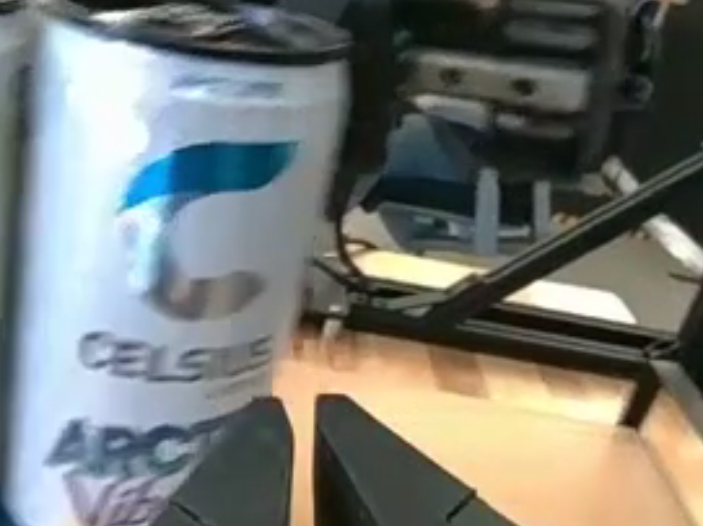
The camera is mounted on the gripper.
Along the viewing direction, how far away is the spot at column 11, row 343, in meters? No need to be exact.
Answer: 0.17 m
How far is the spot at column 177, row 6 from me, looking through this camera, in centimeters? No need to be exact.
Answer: 15 cm
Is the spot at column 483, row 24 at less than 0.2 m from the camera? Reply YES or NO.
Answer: NO
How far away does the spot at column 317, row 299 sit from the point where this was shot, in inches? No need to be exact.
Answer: 28 in
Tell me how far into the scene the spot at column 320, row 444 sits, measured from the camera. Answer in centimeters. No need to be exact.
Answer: 9 cm
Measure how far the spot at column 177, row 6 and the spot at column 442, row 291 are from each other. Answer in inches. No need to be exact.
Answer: 23 in
